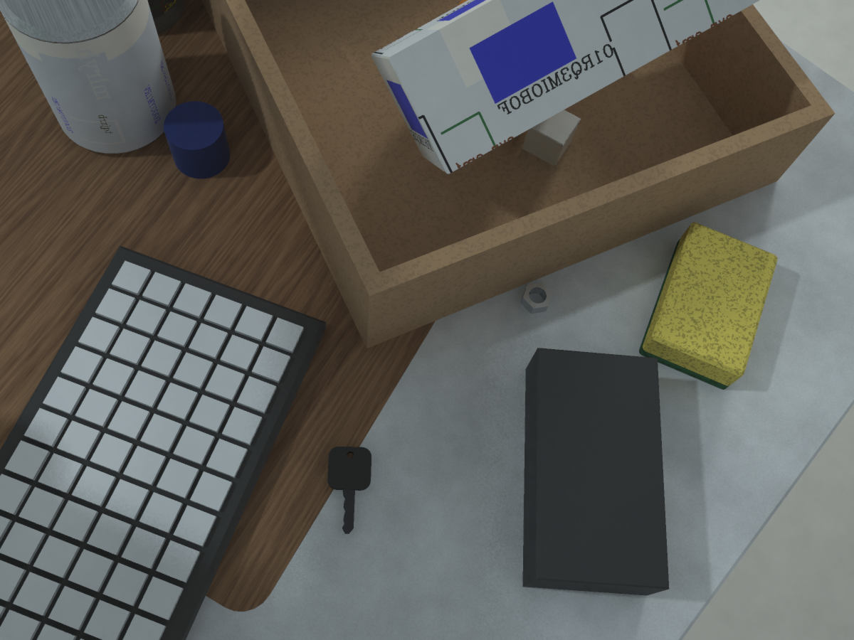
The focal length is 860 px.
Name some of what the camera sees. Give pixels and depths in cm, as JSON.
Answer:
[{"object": "block", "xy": [551, 136], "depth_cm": 53.9}, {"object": "box", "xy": [593, 474], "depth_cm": 44.7}]

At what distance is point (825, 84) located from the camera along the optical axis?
2.001 feet

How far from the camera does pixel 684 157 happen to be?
483mm

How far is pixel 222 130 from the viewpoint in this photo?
0.515 metres

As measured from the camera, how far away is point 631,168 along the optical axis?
56.4cm

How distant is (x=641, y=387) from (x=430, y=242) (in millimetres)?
156

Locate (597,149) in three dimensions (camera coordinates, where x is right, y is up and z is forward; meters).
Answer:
(0.113, 0.113, 0.568)

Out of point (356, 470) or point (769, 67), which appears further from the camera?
point (769, 67)

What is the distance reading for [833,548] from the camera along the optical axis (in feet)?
4.635

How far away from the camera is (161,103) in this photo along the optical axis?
52.4 cm

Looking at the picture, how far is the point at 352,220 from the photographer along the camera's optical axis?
1.477ft

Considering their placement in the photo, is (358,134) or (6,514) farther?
(358,134)

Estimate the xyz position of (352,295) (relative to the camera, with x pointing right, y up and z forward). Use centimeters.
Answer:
(-4.2, 1.4, 47.9)

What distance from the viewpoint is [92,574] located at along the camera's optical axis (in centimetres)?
42.6

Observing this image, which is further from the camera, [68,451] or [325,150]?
[325,150]

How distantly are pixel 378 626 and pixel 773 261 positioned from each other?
31.4 centimetres

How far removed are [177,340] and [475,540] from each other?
198 mm

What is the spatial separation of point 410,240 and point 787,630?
45.13 inches
